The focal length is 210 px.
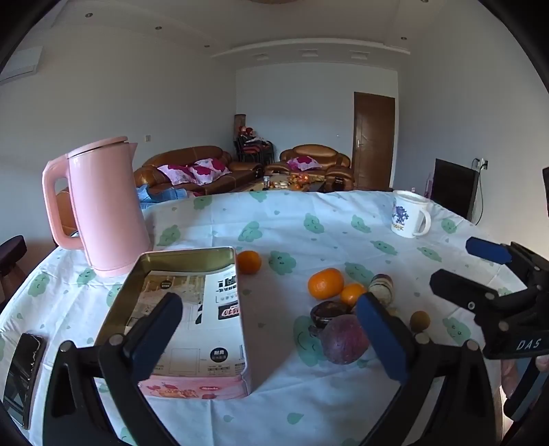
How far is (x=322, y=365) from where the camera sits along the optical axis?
0.574 feet

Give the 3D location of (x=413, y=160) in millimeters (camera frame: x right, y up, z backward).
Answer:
(2415, 1240, -2706)

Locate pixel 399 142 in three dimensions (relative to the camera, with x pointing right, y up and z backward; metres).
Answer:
(2.628, 1.856, -3.307)

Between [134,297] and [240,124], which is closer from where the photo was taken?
[134,297]

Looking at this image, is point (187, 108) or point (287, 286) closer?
point (287, 286)

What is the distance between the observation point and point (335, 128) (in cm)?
376.0

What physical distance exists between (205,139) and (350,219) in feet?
12.221

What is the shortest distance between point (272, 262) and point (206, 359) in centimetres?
19.7

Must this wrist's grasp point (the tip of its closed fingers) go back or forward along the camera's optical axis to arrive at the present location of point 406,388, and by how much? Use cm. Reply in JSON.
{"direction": "back", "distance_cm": 9.0}

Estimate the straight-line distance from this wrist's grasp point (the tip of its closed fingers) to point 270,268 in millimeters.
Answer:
201

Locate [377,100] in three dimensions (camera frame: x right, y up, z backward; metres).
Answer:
(2.244, 2.762, -3.210)

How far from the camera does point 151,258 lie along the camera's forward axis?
285 mm

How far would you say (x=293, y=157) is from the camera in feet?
12.677

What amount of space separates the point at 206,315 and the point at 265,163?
413.0cm

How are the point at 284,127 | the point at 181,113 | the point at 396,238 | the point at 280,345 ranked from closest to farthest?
the point at 280,345, the point at 396,238, the point at 181,113, the point at 284,127

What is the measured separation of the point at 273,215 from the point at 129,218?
30.6cm

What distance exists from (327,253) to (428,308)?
0.204 metres

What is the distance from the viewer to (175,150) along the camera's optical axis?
8.845 feet

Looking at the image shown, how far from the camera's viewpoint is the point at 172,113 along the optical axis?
2.607m

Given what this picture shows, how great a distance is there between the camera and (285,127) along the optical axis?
4.067 metres

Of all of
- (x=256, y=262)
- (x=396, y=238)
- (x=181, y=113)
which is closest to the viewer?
(x=256, y=262)

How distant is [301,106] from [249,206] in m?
4.283

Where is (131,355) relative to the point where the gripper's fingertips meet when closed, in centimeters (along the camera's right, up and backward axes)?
(-5.0, -1.0, 7.5)

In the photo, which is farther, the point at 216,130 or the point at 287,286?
the point at 216,130

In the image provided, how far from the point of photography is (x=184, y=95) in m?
2.731

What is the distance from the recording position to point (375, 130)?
11.541 feet

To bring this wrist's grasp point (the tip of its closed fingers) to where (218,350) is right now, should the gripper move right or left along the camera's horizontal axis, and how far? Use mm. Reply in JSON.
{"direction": "left", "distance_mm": 52}
